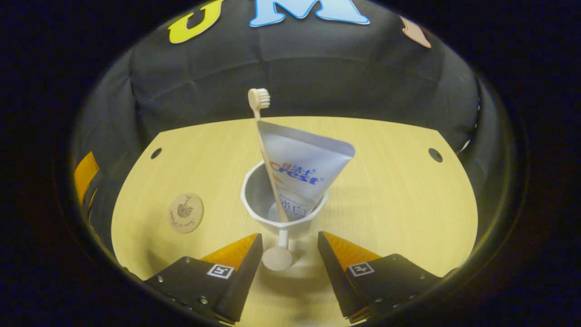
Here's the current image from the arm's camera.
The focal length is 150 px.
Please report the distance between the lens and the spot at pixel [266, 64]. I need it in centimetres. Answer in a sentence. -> The camera is separated from the spot at pixel [266, 64] by 34.8 cm.
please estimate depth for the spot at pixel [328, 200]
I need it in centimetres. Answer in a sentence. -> Looking through the camera, the spot at pixel [328, 200] is about 22.3 cm away.
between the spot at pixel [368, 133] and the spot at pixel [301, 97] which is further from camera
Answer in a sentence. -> Seen from the camera, of the spot at pixel [368, 133] and the spot at pixel [301, 97] the further one is the spot at pixel [301, 97].
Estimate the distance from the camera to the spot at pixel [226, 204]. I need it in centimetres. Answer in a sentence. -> The distance from the camera to the spot at pixel [226, 204] is 22.6 cm.
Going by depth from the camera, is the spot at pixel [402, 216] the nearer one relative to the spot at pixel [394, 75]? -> Yes.
